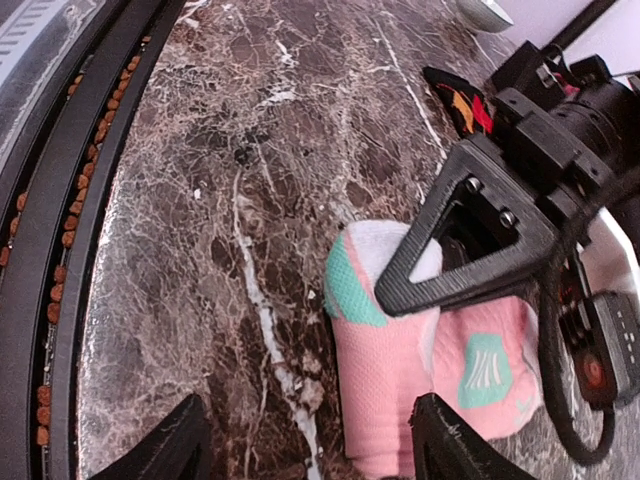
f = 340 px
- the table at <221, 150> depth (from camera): 168mm.
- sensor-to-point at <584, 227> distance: 100mm.
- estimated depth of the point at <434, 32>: 362mm.
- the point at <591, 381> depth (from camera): 114mm.
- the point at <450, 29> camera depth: 399mm.
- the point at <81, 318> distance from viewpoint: 112mm.
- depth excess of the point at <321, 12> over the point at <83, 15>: 108mm.
